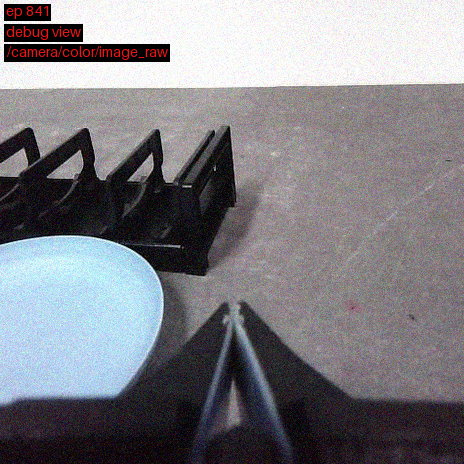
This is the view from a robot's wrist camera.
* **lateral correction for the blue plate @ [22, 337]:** Left
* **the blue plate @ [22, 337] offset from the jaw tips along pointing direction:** 15.1 cm
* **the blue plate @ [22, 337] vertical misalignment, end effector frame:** Down by 10.7 cm
